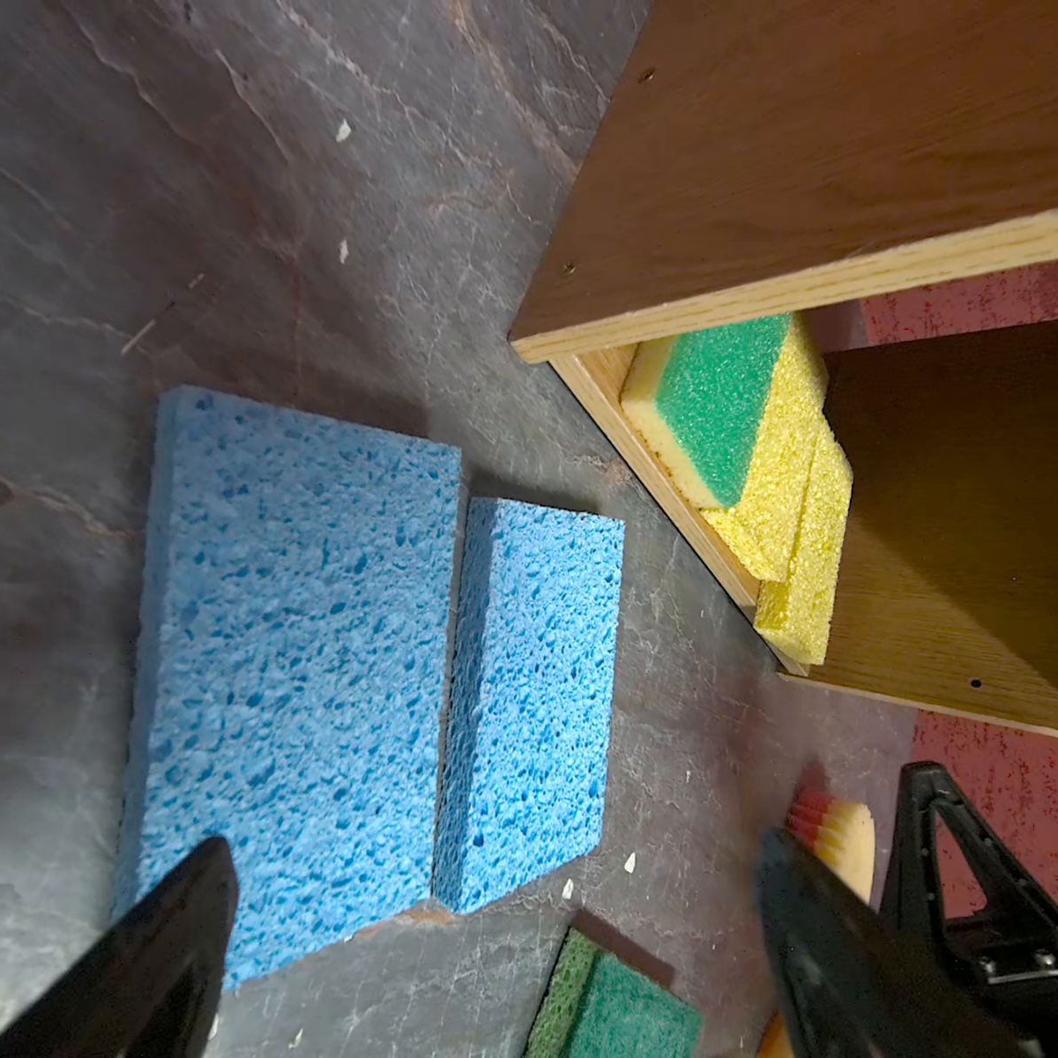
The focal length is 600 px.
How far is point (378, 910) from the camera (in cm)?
15.7
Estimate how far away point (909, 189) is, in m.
0.138
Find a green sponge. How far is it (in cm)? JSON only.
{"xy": [693, 398], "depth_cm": 22.1}
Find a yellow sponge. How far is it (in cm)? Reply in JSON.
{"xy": [793, 614], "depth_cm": 31.9}
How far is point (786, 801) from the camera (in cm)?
43.1
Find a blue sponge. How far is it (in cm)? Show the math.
Pixel: (300, 541)
Edge pixels: (138, 680), (442, 707)
Apparent span = sqrt((442 - 138)^2 + (707 - 680)^2) = 305 px
Actual span: about 7.6 cm
Distance from the camera = focal length * actual span / apparent span = 600 * 7.6 / 305 = 15.0 cm
